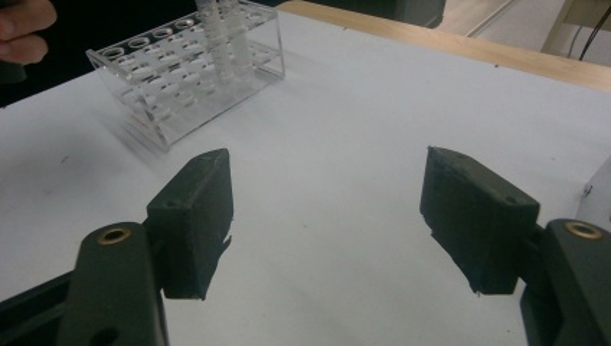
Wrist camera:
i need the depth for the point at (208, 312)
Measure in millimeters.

179 millimeters

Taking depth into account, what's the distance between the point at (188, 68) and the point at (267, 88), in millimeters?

93 millimeters

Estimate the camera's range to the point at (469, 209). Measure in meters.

0.081 meters

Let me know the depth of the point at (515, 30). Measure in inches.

75.1 inches

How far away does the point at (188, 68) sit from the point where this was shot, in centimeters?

26.7 centimeters

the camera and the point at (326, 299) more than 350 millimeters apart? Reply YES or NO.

NO

